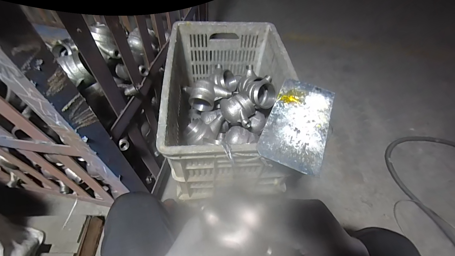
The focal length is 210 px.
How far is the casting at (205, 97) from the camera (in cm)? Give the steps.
Edge pixels: (186, 92), (232, 92)
Physical size ≈ 14.6 cm
Size in pixels = 232 − 186 = 46 px
Depth = focal length × physical size / size in pixels = 210 × 14.6 / 46 = 66.7 cm
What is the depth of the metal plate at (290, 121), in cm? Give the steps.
Edge pixels: (316, 86), (284, 165)
Physical size ≈ 18.0 cm
Size in pixels = √((316 − 284)² + (165 − 86)²) = 85 px
Depth = focal length × physical size / size in pixels = 210 × 18.0 / 85 = 44.5 cm
